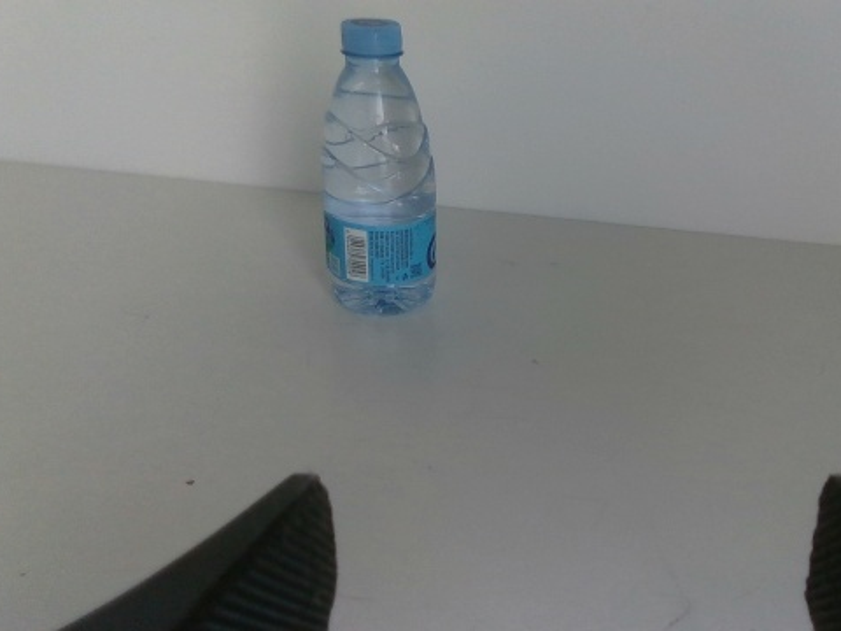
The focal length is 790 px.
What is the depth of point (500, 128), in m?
0.62
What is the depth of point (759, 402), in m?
0.44
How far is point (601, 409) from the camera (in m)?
0.42
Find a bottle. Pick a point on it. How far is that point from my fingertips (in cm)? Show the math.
Where the fingertips would meet: pixel (573, 533), depth ≈ 11.9 cm
Bottle: pixel (379, 165), depth ≈ 45.2 cm
Ahead = object depth - fingertip depth = 45.2 - 11.9 = 33.3 cm
Right of the fingertips ≈ -9.0 cm
Down from the fingertips ≈ -12.0 cm
Distance = √(ahead² + right² + down²) = √(33.3² + (-9.0)² + (-12.0)²) = 36.5 cm
